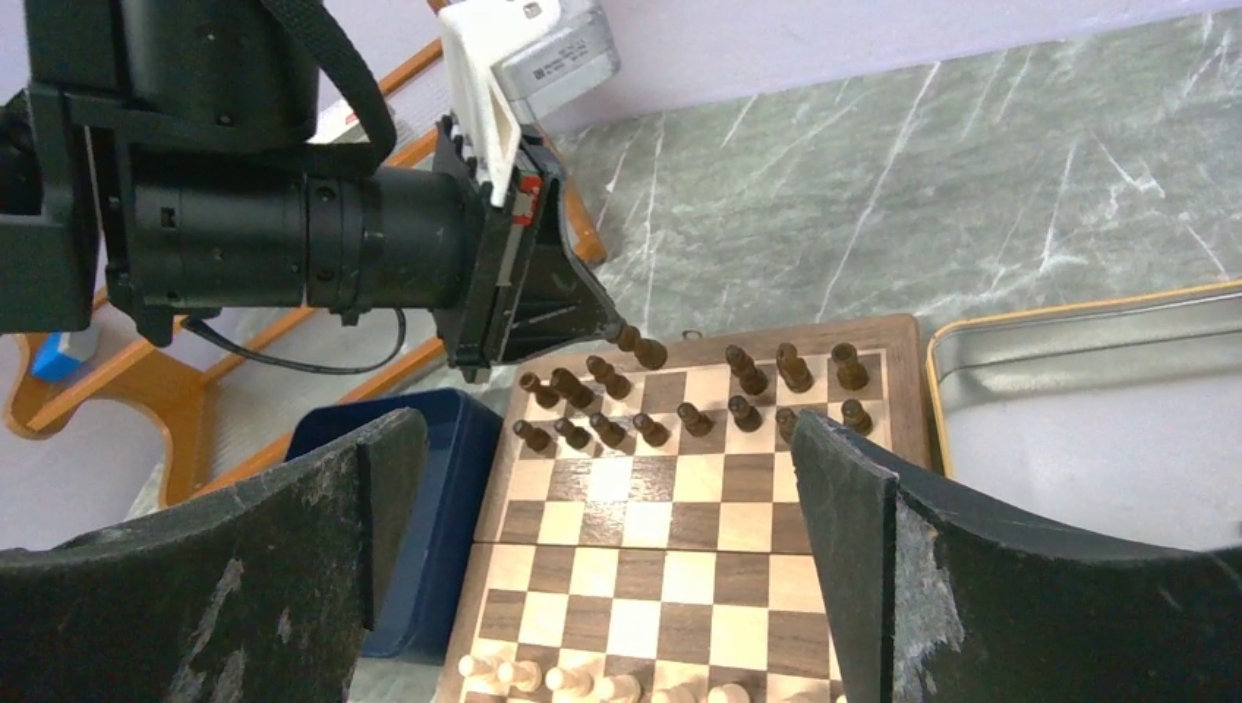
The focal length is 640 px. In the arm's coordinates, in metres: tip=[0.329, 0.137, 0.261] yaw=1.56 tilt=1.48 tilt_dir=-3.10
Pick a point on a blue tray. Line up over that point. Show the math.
Blue tray: pixel (463, 425)
Spot straight below the gripper: (822, 623)
Gap right in the image ≈ -0.220 m
Gap up in the image ≈ 0.139 m
Image right, in the arm's axes = (cos(yaw), sin(yaw)) = (cos(1.56), sin(1.56)) = (0.011, 1.000)
Image up, in the arm's axes = (-sin(yaw), cos(yaw)) = (-1.000, 0.011)
Move = gap right · image right + gap up · image up = -0.220 · (0.011, 1.000) + 0.139 · (-1.000, 0.011) = (-0.141, -0.218) m
Goal = tip + move = (0.329, 0.137) + (-0.141, -0.218) = (0.188, -0.081) m
Length of the move = √((-0.141)² + (-0.218)²) = 0.260 m
Lined up to begin with (within 0.02 m)? 0.260 ≥ 0.02, so no
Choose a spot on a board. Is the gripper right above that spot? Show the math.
Board: pixel (636, 506)
Spot straight below the gripper: (822, 623)
Gap right in the image ≈ -0.098 m
Gap up in the image ≈ 0.072 m
Image right, in the arm's axes = (cos(yaw), sin(yaw)) = (cos(1.56), sin(1.56)) = (0.011, 1.000)
Image up, in the arm's axes = (-sin(yaw), cos(yaw)) = (-1.000, 0.011)
Move = gap right · image right + gap up · image up = -0.098 · (0.011, 1.000) + 0.072 · (-1.000, 0.011) = (-0.073, -0.097) m
Goal = tip + move = (0.329, 0.137) + (-0.073, -0.097) = (0.256, 0.040) m
Length of the move = √((-0.073)² + (-0.097)²) = 0.121 m
Lined up (within 0.02 m)? 0.121 ≥ 0.02, so no
